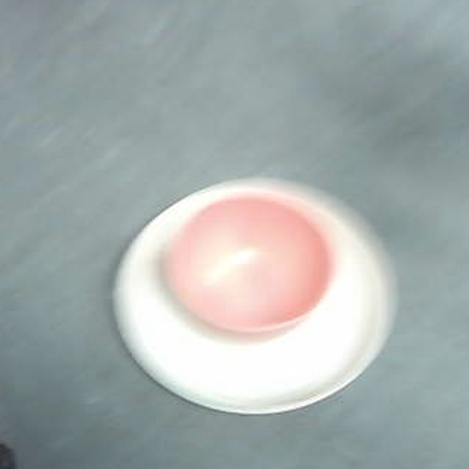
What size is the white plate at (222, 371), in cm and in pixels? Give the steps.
Actual size ≈ 21.9 cm
Edges: (115, 296), (393, 296)
Size in pixels = 393 - 115 = 278 px
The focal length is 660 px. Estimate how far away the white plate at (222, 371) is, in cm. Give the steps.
Depth = focal length × actual size / size in pixels = 660 × 21.9 / 278 = 52.0 cm
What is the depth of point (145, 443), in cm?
45.2
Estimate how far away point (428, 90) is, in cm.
66.8
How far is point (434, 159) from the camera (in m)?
0.619
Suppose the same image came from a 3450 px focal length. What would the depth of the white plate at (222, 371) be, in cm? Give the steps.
Depth = focal length × actual size / size in pixels = 3450 × 21.9 / 278 = 271.8 cm
